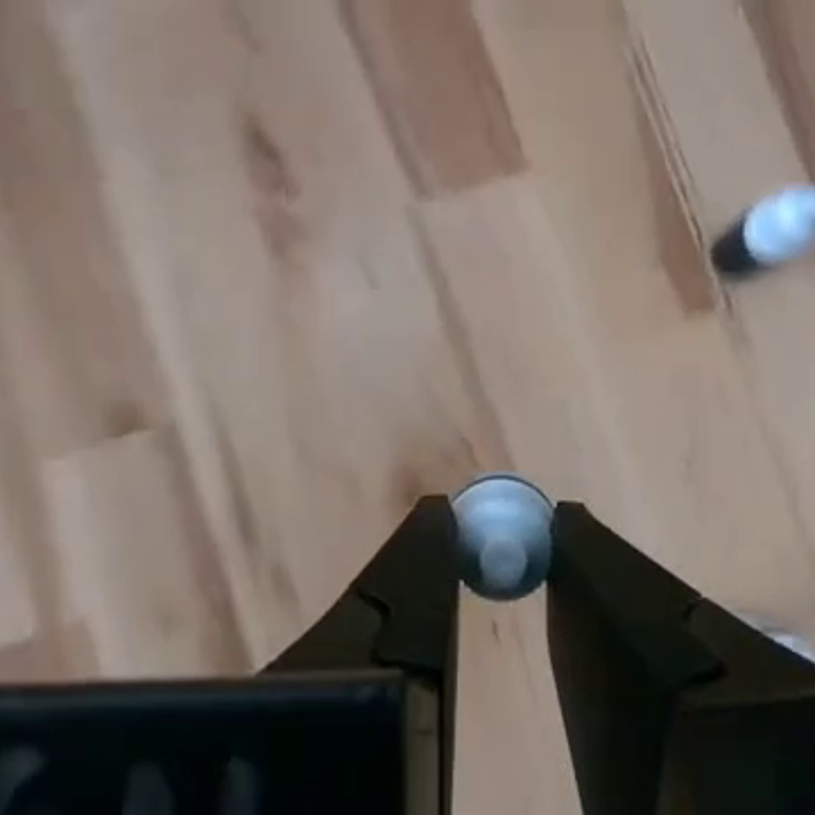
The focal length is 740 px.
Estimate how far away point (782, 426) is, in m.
0.233
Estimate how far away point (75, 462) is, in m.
0.225
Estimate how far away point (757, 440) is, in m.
0.232
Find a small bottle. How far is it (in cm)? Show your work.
Position in the image: (777, 229)
Endpoints: (758, 204), (786, 261)
Size in pixels = sqrt((786 - 758)^2 + (261 - 204)^2) = 64 px
Actual size ≈ 1.8 cm
Depth = focal length * actual size / size in pixels = 740 * 1.8 / 64 = 20.8 cm
